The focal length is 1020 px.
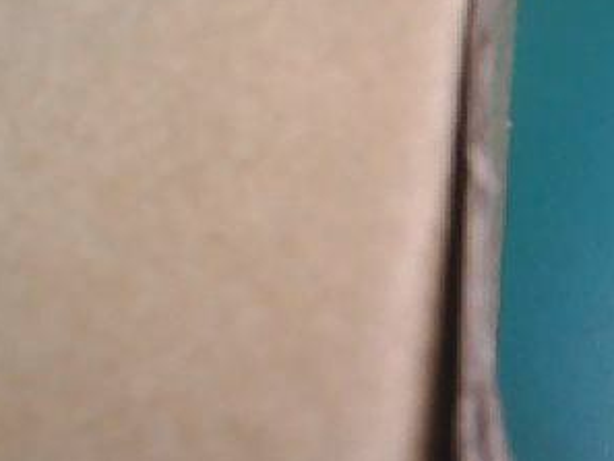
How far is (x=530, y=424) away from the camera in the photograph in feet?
0.796

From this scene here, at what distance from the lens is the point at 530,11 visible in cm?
29.3

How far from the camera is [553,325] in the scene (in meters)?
0.251

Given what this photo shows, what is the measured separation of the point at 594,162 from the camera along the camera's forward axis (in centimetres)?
26.7

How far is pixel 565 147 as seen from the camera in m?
0.271

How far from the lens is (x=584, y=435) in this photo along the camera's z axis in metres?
0.238

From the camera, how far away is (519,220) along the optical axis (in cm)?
26.6
